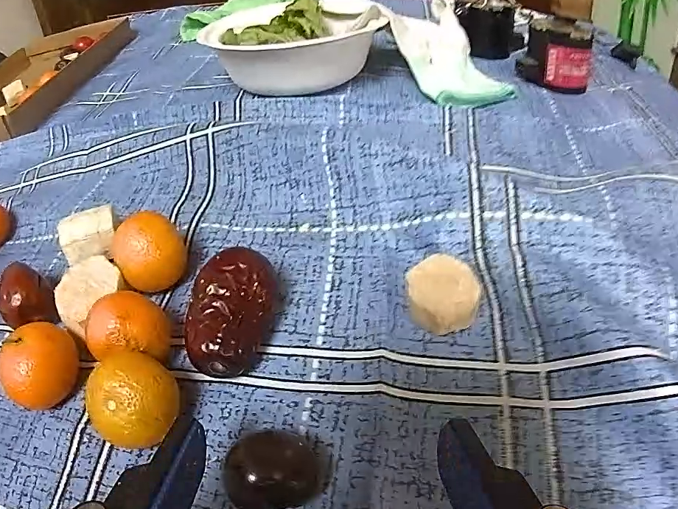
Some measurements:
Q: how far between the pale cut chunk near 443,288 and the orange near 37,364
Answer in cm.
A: 15.6 centimeters
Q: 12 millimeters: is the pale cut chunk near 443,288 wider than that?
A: yes
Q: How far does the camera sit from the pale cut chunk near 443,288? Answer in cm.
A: 16.2 centimeters
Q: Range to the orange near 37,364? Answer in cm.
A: 14.7 centimeters
